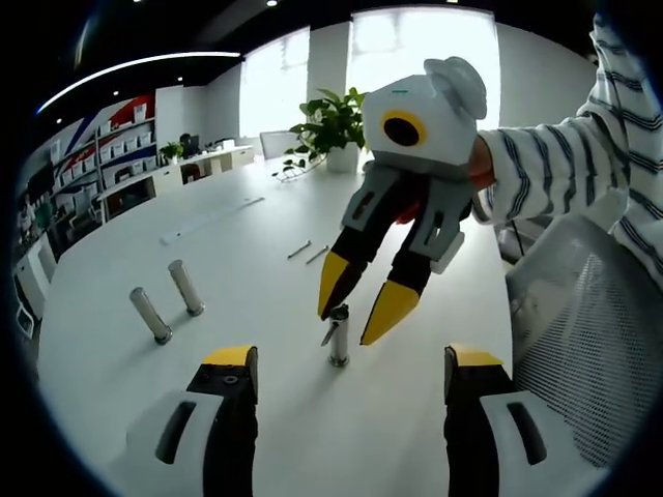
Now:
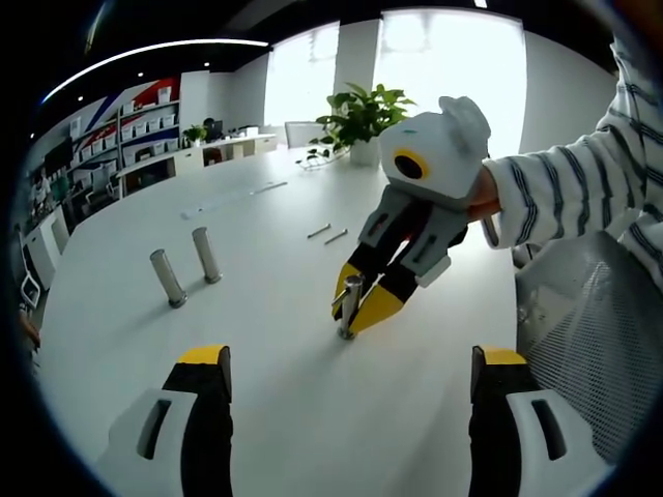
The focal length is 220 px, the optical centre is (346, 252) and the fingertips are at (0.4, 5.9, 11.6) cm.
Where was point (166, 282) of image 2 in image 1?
[149, 319]
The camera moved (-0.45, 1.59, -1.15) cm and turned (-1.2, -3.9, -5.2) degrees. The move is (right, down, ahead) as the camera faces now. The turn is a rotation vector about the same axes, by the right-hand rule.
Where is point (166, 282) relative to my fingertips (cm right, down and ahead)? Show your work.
In image 1: (149, 319)
Lens distortion: too large to triangulate
Depth ≈ 17.0 cm
Right of the camera ≈ -18.7 cm
Down from the camera ≈ 3.0 cm
Offset = (right, down, depth) − fingertips = (-18.7, 3.0, 17.0) − (0.4, 5.9, 11.6) = (-19.1, -2.9, 5.4) cm
Would the fingertips close on that exact spot? no
